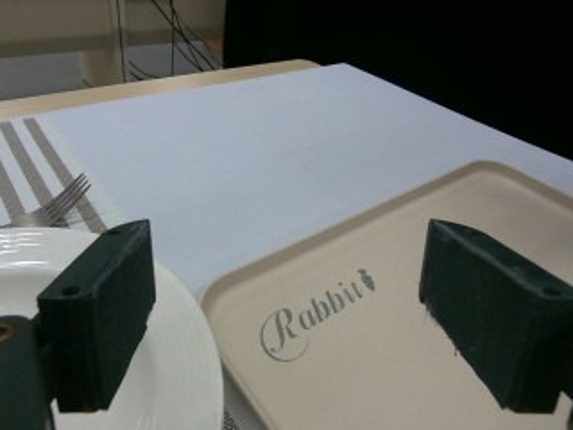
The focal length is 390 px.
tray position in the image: (378, 330)
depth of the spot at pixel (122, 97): 47.3 cm
